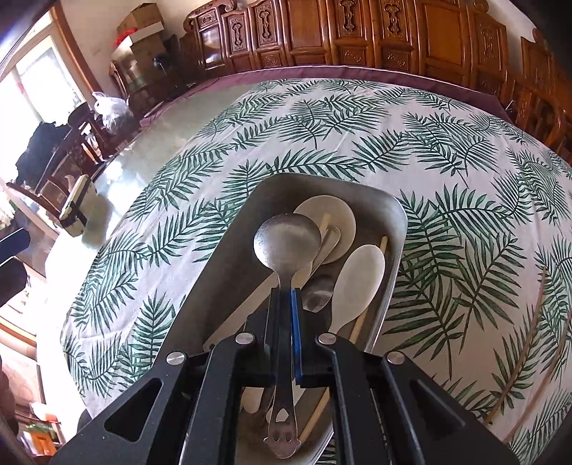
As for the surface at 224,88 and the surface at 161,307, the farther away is the surface at 224,88.
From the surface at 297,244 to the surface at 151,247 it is 21.6 cm.
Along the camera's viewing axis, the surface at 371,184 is 22.5 cm out.
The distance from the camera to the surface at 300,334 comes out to 8.4 cm.
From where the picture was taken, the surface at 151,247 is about 25.3 cm away.
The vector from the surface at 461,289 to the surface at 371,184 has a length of 14.5 cm.
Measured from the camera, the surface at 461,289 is 14.3 cm away.
